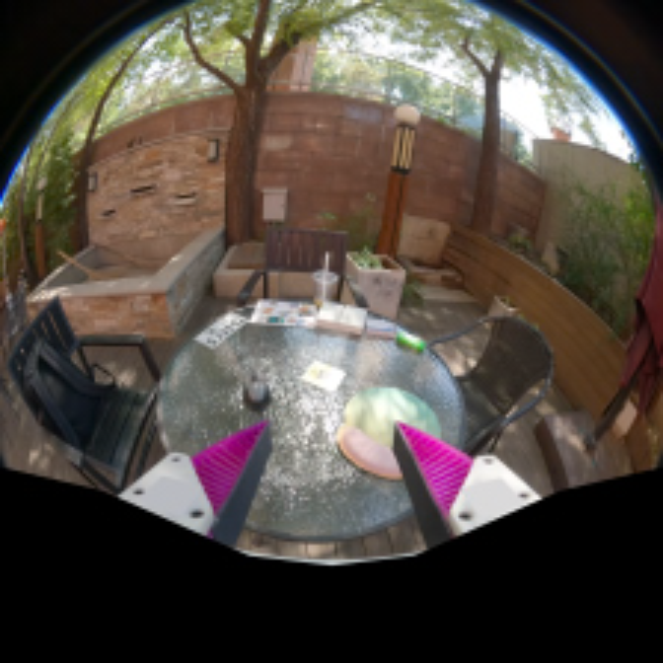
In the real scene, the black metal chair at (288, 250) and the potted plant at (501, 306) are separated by 224.3 cm, point to point.
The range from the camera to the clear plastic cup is 87.4 cm.
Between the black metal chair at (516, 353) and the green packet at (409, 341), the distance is 66.9 cm.
